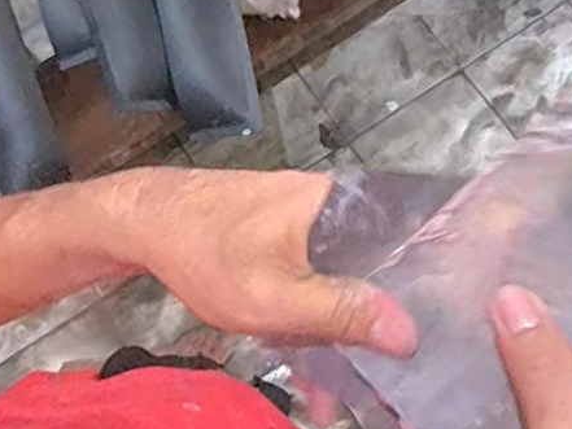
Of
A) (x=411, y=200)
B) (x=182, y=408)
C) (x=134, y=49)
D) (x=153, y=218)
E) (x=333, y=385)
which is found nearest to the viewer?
(x=411, y=200)

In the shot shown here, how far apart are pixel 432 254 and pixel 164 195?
11.3 centimetres

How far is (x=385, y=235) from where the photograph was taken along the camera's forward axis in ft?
0.949

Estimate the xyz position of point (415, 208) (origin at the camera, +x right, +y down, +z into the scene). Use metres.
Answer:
(0.050, -0.003, 0.279)

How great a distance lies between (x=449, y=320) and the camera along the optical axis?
0.962 ft

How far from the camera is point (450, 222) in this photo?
0.279 metres

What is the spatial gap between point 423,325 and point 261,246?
0.074 meters

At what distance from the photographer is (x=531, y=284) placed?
10.79 inches

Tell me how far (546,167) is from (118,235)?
0.572 feet

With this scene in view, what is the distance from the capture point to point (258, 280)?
0.288 meters

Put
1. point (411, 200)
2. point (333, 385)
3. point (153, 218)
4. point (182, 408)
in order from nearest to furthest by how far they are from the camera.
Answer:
point (411, 200), point (153, 218), point (333, 385), point (182, 408)

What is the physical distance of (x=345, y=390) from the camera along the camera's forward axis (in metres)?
0.336

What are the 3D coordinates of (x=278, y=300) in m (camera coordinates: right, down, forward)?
(-0.003, 0.033, 0.291)

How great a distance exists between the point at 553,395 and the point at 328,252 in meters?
0.097

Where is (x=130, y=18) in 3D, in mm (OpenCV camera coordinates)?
(-215, -270, 990)

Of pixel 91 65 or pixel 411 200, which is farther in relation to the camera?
pixel 91 65

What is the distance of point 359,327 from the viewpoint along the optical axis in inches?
11.57

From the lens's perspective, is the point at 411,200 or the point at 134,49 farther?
the point at 134,49

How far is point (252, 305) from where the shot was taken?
291 millimetres

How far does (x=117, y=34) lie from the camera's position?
3.236 feet

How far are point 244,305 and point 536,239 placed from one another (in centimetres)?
11.3

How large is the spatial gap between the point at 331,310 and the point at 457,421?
2.55 inches
